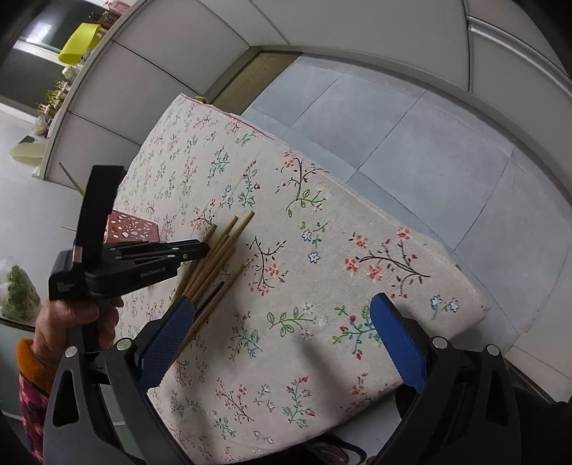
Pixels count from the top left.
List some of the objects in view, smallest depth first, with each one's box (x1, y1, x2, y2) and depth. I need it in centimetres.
- wooden chopstick: [178, 265, 245, 356], 22.5 cm
- wooden chopstick: [189, 246, 236, 305], 23.6 cm

